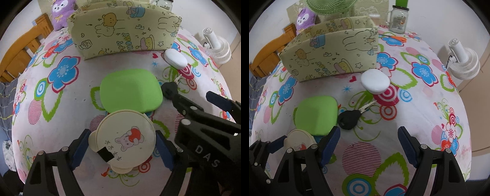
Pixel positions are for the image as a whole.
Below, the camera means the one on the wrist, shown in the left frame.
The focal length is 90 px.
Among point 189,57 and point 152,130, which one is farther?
point 189,57

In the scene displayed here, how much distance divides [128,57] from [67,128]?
6.45 inches

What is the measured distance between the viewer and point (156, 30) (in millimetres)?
116

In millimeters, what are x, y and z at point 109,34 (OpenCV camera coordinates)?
(-19, -114, 116)

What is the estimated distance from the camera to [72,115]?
0.13 meters

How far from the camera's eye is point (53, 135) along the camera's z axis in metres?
0.12

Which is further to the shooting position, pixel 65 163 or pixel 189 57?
pixel 189 57

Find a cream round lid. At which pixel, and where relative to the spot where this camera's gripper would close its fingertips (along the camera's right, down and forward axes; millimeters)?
[125,140], offset (4, 5, -29)

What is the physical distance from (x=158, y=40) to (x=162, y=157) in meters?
0.19

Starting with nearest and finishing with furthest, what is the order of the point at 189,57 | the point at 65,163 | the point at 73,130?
the point at 65,163
the point at 73,130
the point at 189,57

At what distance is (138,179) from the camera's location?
97mm

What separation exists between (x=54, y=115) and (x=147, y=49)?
21.7 centimetres

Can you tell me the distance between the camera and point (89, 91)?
13.8 centimetres

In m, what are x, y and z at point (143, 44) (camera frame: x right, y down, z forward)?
(0.042, -0.118, 0.149)

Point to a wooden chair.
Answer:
(22,54)

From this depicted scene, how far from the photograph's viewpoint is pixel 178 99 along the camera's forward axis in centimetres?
9.9

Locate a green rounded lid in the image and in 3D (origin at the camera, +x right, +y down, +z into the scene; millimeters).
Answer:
(130,90), at (13, -21, 130)

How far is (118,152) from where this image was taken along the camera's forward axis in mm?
99

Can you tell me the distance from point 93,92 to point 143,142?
9.9 cm

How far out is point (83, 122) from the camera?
123 millimetres
